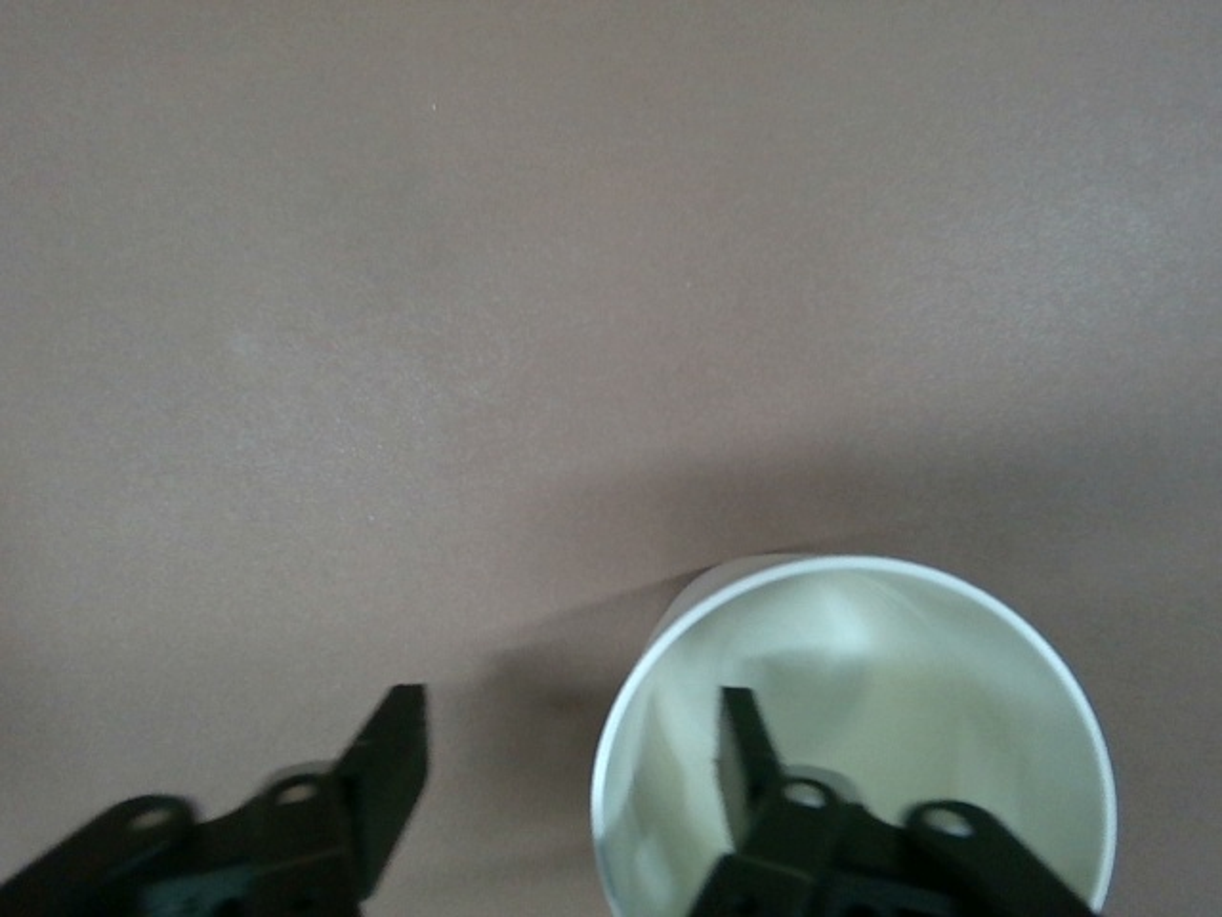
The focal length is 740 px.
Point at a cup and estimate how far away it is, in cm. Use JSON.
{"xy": [892, 677], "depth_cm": 18.3}
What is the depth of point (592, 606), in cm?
19.4
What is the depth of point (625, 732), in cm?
12.4
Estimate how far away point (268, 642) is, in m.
0.197
